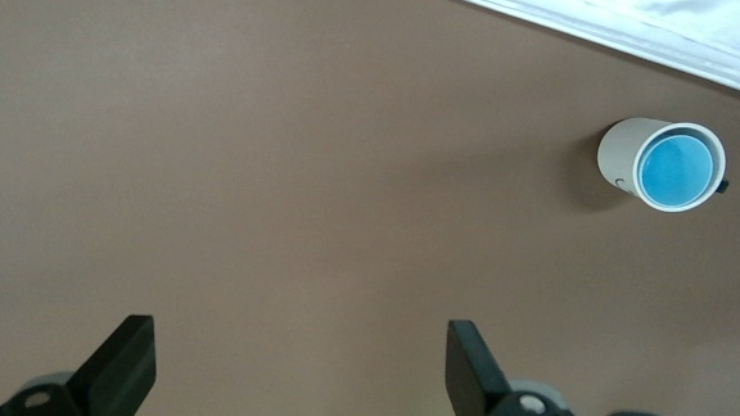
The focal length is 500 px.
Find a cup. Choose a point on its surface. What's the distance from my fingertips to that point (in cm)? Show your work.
Where the fingertips would meet: pixel (301, 343), depth ≈ 16.4 cm
Cup: pixel (667, 163), depth ≈ 55.8 cm
Forward = object depth − fingertip depth = 55.8 − 16.4 = 39.4 cm
Right of the fingertips ≈ 38.8 cm
Down from the fingertips ≈ -5.3 cm
Total distance = √(forward² + right² + down²) = √(39.4² + 38.8² + (-5.3)²) = 55.6 cm
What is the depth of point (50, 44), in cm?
58.2
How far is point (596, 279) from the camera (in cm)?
62.8
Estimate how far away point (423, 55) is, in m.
0.580
